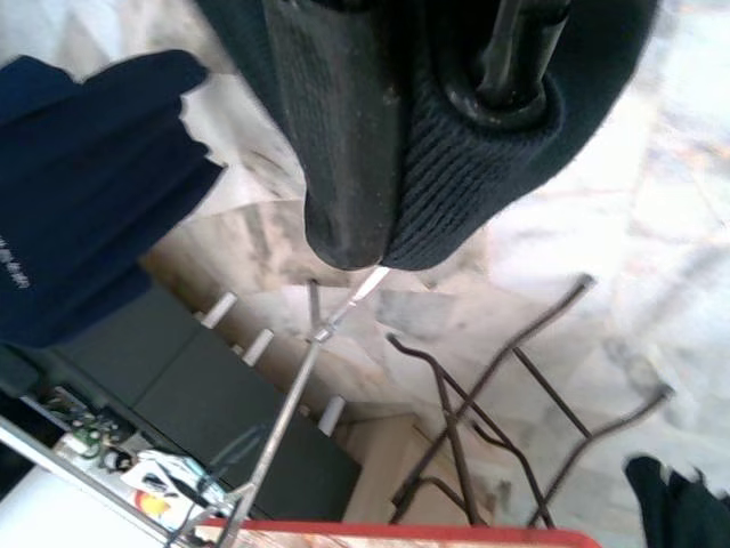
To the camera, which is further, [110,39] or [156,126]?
[110,39]

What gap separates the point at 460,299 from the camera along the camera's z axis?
112.0 cm

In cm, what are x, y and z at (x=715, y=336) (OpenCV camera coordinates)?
(75.4, 11.5, 94.6)

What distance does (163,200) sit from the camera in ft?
2.74

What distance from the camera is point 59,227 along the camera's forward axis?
0.63 meters

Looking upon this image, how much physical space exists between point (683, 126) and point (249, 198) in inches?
36.72

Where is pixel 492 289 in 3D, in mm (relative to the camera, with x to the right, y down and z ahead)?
(307, 17, 1065)

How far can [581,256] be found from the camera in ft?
3.09

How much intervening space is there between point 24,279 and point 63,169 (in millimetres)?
159

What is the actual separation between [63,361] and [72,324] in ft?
1.27

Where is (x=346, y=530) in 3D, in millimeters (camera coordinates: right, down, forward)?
(-22, 341, 615)

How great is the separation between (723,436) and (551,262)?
668 millimetres

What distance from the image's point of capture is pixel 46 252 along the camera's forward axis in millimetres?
625

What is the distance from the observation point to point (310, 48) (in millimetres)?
67

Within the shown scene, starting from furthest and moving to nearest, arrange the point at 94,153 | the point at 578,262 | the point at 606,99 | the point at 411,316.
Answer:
the point at 411,316
the point at 578,262
the point at 94,153
the point at 606,99

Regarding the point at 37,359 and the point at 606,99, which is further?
the point at 37,359

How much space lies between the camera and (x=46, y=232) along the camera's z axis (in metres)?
0.62

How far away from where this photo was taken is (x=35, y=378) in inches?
42.35

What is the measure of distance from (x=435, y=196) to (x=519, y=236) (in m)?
0.94

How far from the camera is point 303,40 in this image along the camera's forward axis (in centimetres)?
6.7

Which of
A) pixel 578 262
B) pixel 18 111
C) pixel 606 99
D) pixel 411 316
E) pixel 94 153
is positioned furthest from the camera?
pixel 411 316

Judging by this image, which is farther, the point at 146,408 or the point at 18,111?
the point at 146,408

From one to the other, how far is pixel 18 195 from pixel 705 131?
102.6 centimetres
